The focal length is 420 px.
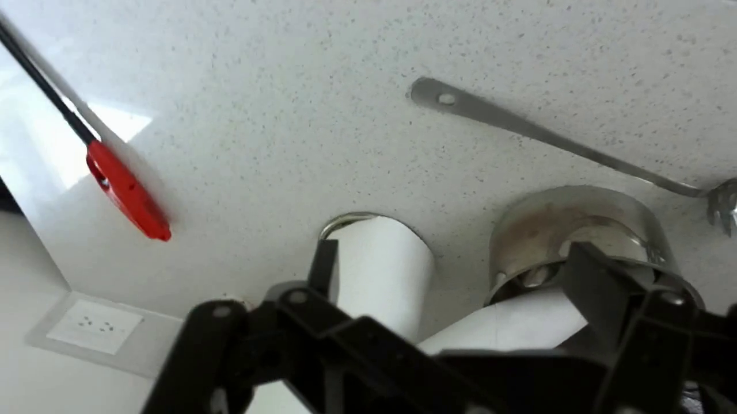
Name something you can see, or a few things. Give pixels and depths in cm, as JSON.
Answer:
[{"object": "roll", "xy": [512, 324], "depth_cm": 35.6}]

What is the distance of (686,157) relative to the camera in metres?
0.353

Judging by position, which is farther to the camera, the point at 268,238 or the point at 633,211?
the point at 268,238

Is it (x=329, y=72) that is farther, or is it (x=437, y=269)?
(x=437, y=269)

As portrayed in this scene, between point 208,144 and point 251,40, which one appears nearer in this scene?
point 251,40

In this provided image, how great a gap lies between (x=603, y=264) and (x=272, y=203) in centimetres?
40.6

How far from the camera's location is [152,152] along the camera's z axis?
47.8cm

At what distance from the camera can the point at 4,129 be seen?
0.504 m

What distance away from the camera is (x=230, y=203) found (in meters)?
0.509

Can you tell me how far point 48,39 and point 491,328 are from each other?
1.607 feet

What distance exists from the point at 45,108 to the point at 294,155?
0.288 metres

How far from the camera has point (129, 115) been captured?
17.69 inches

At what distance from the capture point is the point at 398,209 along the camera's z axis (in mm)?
458

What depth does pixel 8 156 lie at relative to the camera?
536 mm

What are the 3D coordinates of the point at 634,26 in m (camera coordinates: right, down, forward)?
(0.185, -0.128, 0.298)

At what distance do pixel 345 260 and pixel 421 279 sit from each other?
0.281 ft

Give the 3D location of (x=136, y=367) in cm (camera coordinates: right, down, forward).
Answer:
(-36.8, 25.0, 66.3)

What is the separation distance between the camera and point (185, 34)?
37.3 centimetres
